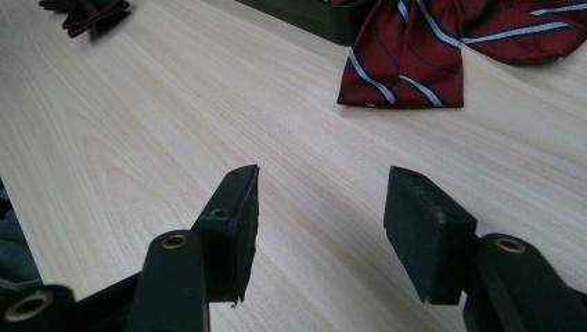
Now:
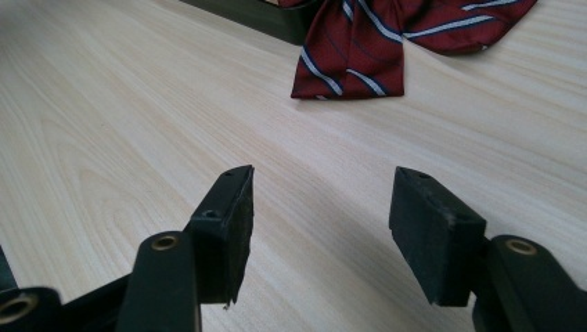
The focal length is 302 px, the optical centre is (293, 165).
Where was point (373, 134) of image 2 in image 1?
[427, 148]
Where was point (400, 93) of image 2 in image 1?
[459, 104]
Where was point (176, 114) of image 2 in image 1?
[209, 113]
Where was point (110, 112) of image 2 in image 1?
[138, 107]
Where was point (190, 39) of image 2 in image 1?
[224, 33]
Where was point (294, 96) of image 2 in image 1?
[340, 101]
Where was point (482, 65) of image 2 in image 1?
[554, 78]
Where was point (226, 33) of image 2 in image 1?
[263, 29]
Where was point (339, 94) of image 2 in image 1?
[392, 103]
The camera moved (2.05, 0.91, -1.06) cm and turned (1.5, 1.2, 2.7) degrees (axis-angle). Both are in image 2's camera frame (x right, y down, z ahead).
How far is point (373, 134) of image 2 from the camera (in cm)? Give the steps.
In image 1: (427, 148)
Lens distortion: small
With the camera's turn undone = (427, 148) rotated by (-1.5, -1.2, -2.7) degrees = (419, 150)
Shift in x = 419 - 373 = 46 px
Pixels from centre = 419 - 293 = 126 px
Depth = (focal length × move right - pixels from centre × move ahead) / shift = (302 × 2.05 - 126 × (-1.06)) / 46 = (619.1 - (-133.56)) / 46 = 752.66 / 46 = 16.4 cm
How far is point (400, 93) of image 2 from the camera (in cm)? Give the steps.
In image 1: (459, 104)
Lens distortion: small
With the camera's turn undone = (459, 104) rotated by (-1.5, -1.2, -2.7) degrees = (447, 105)
Shift in x = 447 - 400 = 47 px
Pixels from centre = 447 - 293 = 154 px
Depth = (focal length × move right - pixels from centre × move ahead) / shift = (302 × 2.05 - 154 × (-1.06)) / 47 = (619.1 - (-163.24)) / 47 = 782.34 / 47 = 16.6 cm
